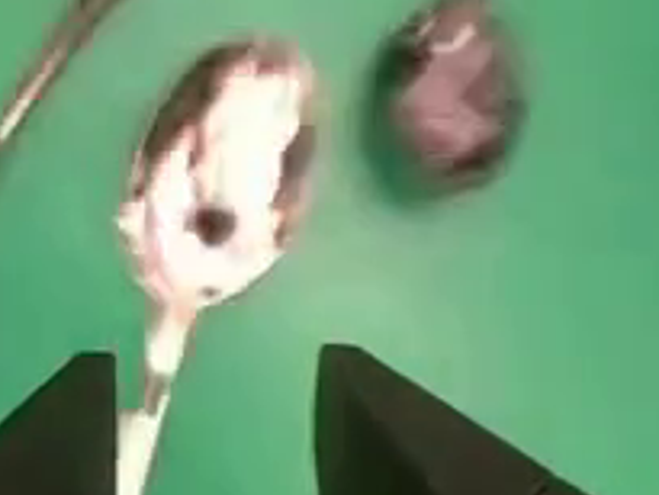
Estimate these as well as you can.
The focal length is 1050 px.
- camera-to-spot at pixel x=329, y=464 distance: 10 centimeters
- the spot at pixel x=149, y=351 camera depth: 26 centimeters
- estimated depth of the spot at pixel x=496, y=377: 28 centimeters
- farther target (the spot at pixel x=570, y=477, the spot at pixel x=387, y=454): The spot at pixel x=570, y=477
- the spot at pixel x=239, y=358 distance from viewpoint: 27 centimeters
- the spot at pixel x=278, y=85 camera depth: 25 centimeters
